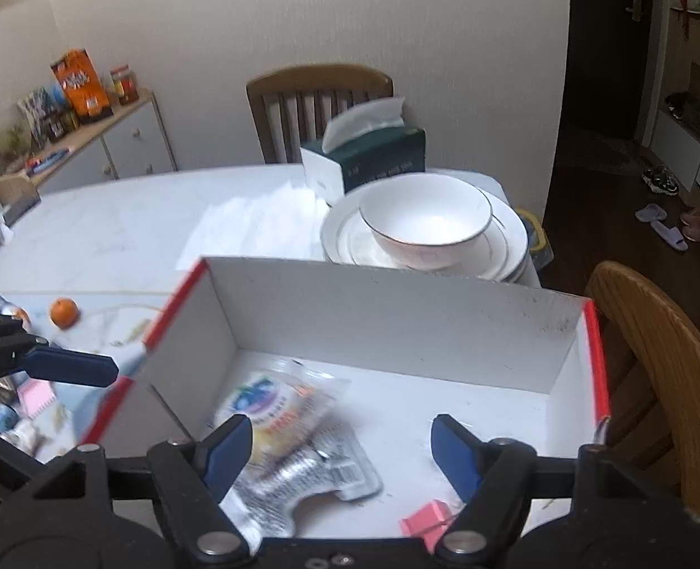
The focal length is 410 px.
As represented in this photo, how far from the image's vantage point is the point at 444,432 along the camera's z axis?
0.125 m

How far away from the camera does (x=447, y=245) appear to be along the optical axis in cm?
32.2

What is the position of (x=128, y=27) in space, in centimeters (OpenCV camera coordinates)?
(-70.9, -86.7, 103.7)

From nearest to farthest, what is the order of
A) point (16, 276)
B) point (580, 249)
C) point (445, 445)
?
1. point (445, 445)
2. point (16, 276)
3. point (580, 249)

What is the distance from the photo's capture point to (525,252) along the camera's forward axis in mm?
361

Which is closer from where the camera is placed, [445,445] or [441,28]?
[445,445]

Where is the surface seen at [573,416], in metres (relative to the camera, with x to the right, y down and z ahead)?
(0.141, 0.079, 0.225)

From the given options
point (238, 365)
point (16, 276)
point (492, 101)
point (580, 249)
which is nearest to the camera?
point (238, 365)

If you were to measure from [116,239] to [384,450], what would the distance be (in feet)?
1.638

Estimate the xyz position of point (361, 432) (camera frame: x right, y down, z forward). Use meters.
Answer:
(0.009, 0.111, 0.301)

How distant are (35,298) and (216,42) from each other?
970 mm

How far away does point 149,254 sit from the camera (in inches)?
20.14

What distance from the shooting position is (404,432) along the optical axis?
29.6cm

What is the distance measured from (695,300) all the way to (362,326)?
1.765 metres

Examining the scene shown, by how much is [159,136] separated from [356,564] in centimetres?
149.9

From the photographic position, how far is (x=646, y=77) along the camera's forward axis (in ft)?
6.710

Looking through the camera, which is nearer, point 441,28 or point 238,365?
point 238,365

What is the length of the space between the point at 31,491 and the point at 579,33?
298.1 cm

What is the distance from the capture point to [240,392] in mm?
279

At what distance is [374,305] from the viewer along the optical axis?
293mm

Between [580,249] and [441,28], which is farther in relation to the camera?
[580,249]

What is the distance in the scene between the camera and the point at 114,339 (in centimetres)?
40.0

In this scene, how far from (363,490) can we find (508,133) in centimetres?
118.1
